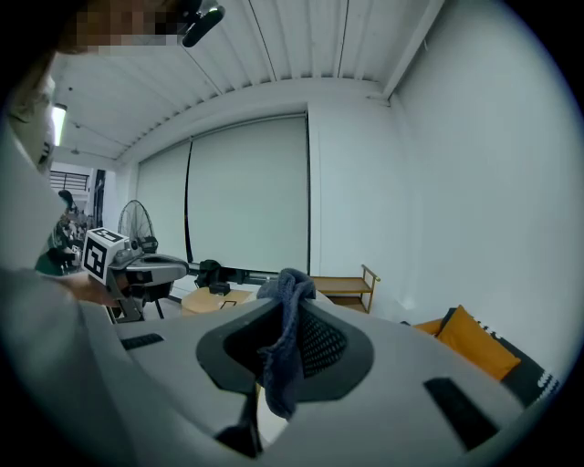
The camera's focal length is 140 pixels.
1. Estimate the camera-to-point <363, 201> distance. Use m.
~1.25 meters
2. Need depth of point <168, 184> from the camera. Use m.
~1.80 meters
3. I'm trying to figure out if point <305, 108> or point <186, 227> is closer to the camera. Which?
Point <305, 108>
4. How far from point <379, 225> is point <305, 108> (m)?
~1.58 meters
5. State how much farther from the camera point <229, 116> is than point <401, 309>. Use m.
~0.25 meters
